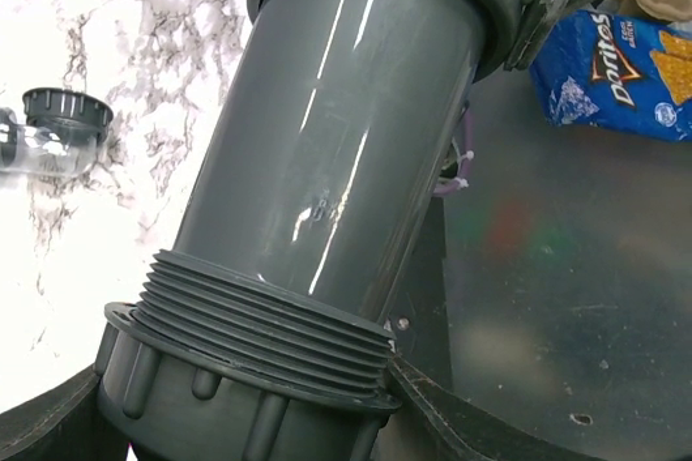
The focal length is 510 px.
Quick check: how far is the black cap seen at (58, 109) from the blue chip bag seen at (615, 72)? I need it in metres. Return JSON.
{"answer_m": 0.609}

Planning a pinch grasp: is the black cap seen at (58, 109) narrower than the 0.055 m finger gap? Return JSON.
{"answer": true}

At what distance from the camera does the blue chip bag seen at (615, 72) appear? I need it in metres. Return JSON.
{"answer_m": 0.590}

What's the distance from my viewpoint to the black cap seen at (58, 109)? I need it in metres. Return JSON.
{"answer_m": 0.387}

